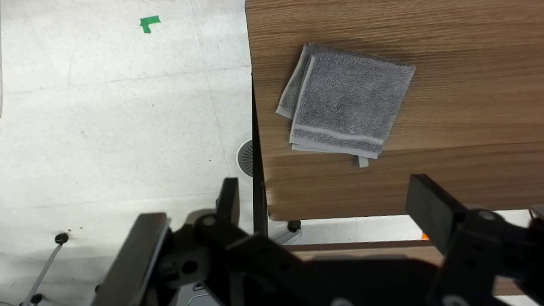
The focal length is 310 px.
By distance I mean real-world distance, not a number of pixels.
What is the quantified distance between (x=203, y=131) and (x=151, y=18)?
0.51m

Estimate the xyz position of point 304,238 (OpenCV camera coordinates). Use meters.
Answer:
(0.184, 0.488, 1.806)

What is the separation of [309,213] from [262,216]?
0.11m

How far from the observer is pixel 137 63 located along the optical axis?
4.144 feet

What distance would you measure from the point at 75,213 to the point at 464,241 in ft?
6.65

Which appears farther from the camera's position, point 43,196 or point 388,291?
point 43,196

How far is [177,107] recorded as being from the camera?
1369mm

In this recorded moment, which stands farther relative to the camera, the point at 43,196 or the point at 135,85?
the point at 43,196

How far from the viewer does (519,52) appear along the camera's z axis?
50.5 cm

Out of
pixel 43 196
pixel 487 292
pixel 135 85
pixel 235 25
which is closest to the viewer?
pixel 487 292

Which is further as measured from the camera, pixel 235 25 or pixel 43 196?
pixel 43 196

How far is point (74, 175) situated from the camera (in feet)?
5.19

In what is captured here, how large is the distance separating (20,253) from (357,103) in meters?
2.33

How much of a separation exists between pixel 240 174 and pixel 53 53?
92.9cm

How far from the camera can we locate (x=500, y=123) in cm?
57.8

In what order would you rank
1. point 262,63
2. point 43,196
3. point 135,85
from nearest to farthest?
point 262,63
point 135,85
point 43,196

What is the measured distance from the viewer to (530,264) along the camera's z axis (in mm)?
111

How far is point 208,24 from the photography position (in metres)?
1.18

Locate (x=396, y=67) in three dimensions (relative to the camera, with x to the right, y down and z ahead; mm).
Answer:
(202, -142, 510)

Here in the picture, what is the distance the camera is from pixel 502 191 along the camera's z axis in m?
0.66

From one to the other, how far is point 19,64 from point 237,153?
97.1 cm

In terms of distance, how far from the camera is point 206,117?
4.577 ft

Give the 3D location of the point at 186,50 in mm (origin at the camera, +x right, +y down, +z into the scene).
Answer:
(-341, -409, 1231)
